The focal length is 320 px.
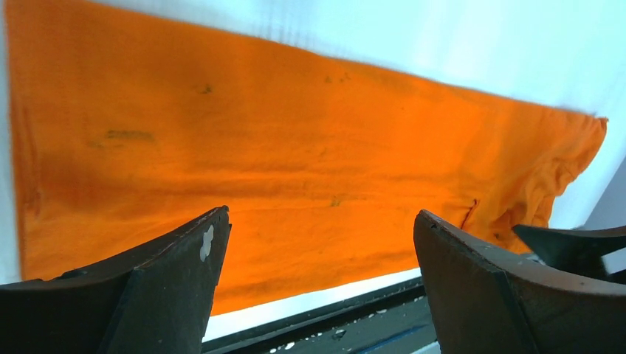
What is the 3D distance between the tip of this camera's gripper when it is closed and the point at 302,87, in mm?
97

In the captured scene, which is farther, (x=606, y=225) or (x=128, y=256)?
(x=606, y=225)

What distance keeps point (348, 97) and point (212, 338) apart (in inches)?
9.10

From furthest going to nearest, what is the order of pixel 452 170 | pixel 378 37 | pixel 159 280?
pixel 452 170, pixel 378 37, pixel 159 280

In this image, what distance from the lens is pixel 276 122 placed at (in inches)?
8.23

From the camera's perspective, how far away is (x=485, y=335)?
0.274 ft

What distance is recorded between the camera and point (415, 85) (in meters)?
0.255

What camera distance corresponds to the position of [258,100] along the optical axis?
19.7cm

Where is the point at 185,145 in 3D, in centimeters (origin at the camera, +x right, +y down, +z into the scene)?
(-7.8, -1.8, 18.6)

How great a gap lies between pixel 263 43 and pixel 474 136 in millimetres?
238

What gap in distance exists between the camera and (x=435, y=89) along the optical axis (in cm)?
26.8

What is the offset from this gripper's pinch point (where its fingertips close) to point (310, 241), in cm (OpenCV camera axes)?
(-0.7, 3.6, 12.4)

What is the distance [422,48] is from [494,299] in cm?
21.4

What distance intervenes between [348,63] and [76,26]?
149mm

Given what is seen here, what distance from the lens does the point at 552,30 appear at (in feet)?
1.032

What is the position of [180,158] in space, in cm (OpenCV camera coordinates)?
(-8.2, -1.1, 18.8)

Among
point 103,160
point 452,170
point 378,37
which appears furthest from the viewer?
point 452,170

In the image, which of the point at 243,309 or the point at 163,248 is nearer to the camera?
the point at 163,248

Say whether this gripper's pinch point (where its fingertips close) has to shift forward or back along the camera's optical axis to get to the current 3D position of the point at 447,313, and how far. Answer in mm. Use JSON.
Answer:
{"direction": "back", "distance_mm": 41}

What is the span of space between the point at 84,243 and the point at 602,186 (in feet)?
2.600

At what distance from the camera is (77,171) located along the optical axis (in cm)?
16.4

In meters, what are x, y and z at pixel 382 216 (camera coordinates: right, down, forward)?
(0.062, 0.038, 0.306)

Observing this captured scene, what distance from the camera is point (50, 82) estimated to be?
5.65 inches

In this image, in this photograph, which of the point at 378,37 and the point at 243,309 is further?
the point at 243,309

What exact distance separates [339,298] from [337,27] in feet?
0.855

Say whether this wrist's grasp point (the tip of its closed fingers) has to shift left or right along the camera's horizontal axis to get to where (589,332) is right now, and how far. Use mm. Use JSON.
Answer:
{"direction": "right", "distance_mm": 46}

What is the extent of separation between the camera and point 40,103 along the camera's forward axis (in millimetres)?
145
